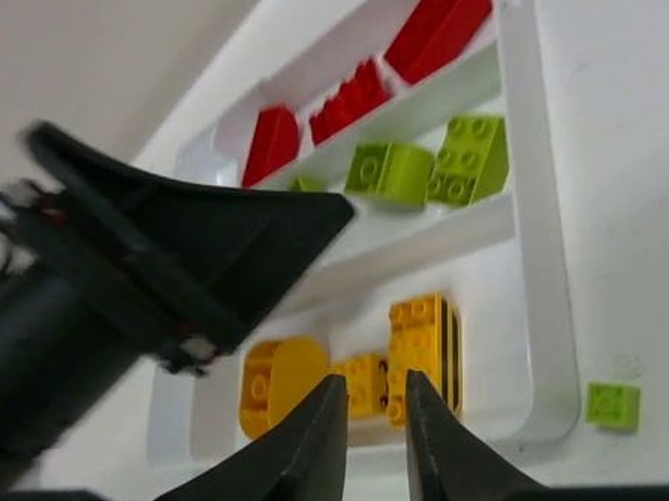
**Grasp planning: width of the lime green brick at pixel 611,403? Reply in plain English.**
roughly 18 millimetres

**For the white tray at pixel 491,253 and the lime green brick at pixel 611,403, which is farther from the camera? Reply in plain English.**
The white tray sits farther back.

